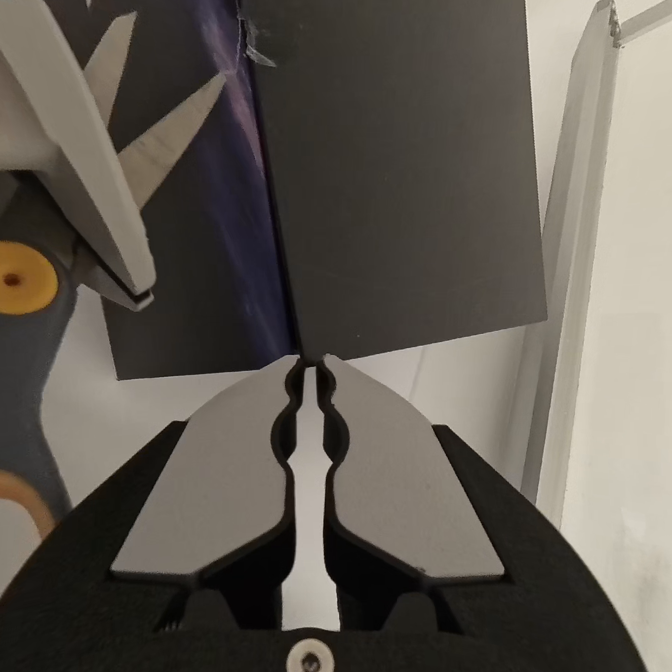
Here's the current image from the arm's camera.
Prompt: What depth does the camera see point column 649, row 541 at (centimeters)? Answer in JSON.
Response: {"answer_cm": 32.9}

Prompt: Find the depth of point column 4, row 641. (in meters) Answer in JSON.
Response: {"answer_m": 0.046}

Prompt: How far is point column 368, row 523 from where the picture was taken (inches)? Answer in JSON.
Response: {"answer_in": 2.7}

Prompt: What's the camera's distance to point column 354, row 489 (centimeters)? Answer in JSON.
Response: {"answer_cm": 7.5}

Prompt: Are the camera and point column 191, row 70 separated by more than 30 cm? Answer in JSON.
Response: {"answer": false}

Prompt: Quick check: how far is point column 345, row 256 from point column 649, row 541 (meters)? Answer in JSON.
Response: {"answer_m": 0.370}

